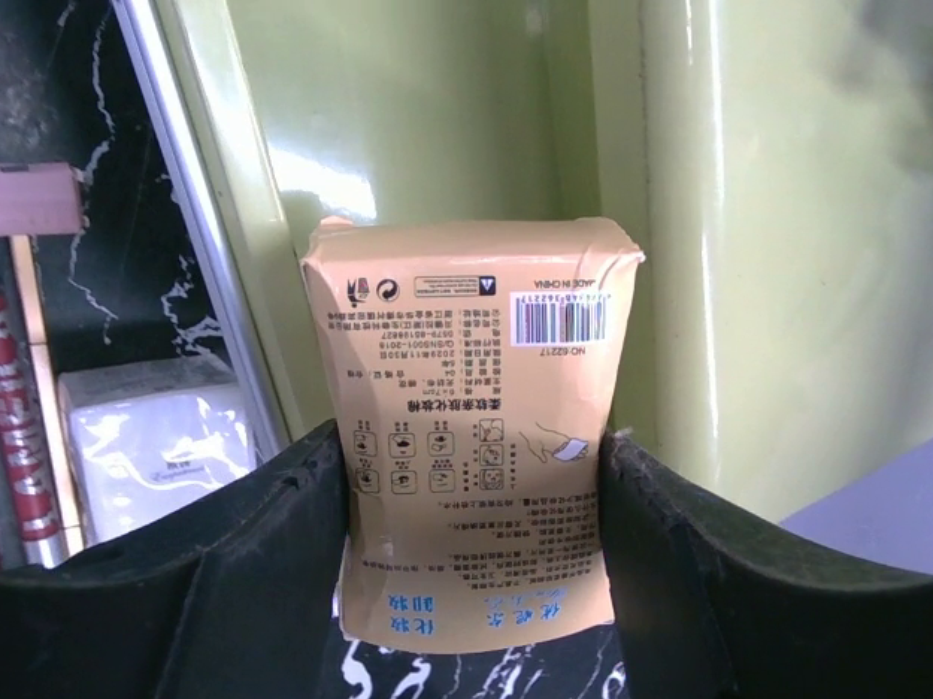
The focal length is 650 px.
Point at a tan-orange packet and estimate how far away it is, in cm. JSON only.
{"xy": [470, 327], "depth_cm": 11.6}
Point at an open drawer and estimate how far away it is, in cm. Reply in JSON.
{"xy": [414, 118], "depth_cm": 22.4}
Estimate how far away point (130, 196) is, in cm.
24.0
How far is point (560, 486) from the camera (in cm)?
12.8
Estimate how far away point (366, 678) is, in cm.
36.6
